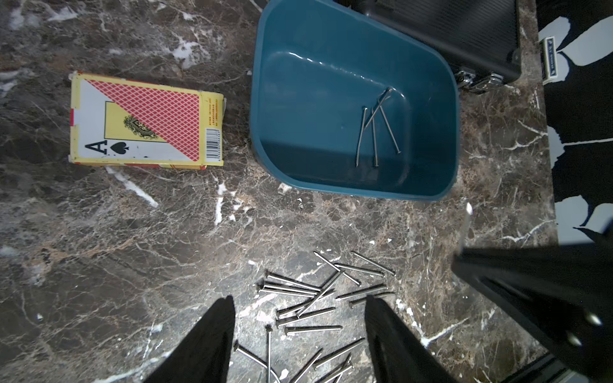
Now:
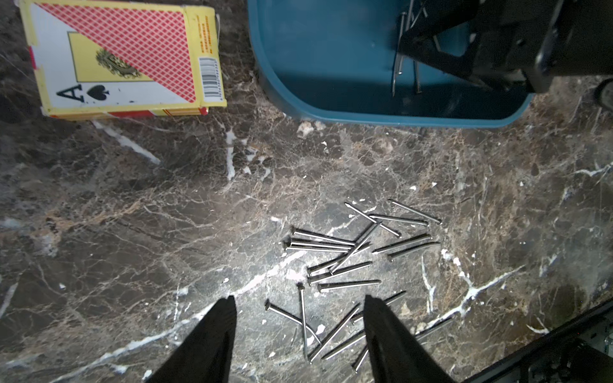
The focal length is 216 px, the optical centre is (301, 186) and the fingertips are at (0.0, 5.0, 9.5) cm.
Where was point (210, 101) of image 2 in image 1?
[210, 161]
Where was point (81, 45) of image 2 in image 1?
[114, 111]
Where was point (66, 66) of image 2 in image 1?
[98, 126]
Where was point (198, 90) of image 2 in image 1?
[201, 152]
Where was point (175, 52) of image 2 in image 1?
[188, 123]
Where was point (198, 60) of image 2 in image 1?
[205, 130]
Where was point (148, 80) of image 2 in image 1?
[163, 141]
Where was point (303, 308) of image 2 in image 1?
[269, 350]
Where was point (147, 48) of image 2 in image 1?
[166, 117]
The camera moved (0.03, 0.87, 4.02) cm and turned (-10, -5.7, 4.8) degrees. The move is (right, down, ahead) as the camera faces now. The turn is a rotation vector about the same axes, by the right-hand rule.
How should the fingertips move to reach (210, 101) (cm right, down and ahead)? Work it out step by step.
In image 1: (210, 161)
Lens distortion: small, but non-square pixels can throw off triangulation
Estimated depth ≈ 15.7 cm
Right of the camera ≈ -6.6 cm
Down from the camera ≈ -5.8 cm
Offset = (right, down, depth) − fingertips = (-6.6, -5.8, 15.7) − (0.0, 5.0, 9.5) = (-6.6, -10.8, 6.2) cm
Between the fingers? no
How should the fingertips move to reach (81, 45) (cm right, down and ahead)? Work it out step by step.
In image 1: (114, 111)
Lens distortion: small
Corrected for the turn = (114, 111) rotated by (10, 5.7, -4.8) degrees = (131, 89)
Shift in x = 131 − 81 = 50 px
Pixels from centre = 131 − 301 = -170 px
Depth = (focal length × move right − pixels from centre × move ahead) ÷ shift = (216 × 0.03 − (-170) × 4.02) ÷ 50 = (6.48 − (-683.4)) ÷ 50 = 689.88 ÷ 50 = 13.8 cm
Right of the camera ≈ -14.2 cm
Down from the camera ≈ -8.5 cm
Offset = (right, down, depth) − fingertips = (-14.2, -8.5, 13.8) − (0.0, 5.0, 9.5) = (-14.2, -13.5, 4.3) cm
Between the fingers? no
